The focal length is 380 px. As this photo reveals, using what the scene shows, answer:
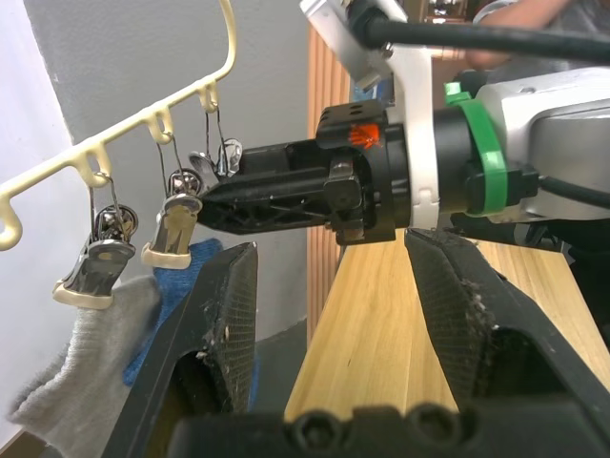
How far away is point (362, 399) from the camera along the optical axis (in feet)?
1.028

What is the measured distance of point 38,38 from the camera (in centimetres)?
70.9

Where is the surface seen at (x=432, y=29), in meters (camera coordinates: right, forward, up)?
(0.033, 0.100, 0.053)

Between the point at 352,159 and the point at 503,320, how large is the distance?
8.9cm

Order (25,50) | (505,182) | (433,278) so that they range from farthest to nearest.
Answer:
1. (25,50)
2. (505,182)
3. (433,278)

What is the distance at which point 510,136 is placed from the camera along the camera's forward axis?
13.4cm

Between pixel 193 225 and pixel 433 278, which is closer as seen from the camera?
pixel 433 278

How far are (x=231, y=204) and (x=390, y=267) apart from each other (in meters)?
0.354

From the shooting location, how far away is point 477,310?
0.067 metres

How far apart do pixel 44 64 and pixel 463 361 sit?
0.946 metres

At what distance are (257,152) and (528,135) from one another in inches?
4.05

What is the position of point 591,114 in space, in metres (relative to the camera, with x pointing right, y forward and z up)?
(0.093, 0.122, 0.037)

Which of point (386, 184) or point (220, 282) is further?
point (386, 184)

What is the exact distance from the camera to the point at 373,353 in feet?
1.168

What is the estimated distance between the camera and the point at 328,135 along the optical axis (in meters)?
0.142

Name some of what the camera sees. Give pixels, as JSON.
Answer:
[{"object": "grey sock", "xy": [71, 383]}]

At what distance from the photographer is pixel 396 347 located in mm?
365

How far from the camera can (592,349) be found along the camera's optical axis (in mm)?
368
